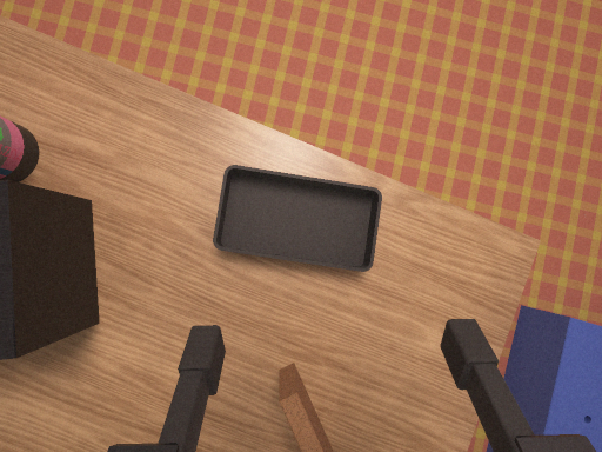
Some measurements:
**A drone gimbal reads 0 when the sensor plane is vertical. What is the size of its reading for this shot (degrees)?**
85

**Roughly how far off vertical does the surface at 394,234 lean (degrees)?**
90

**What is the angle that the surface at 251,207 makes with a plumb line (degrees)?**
90

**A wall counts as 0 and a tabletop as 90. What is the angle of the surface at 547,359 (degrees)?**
0

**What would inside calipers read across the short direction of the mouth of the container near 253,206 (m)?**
0.05

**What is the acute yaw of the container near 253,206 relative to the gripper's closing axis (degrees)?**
10

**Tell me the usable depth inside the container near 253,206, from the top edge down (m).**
0.02

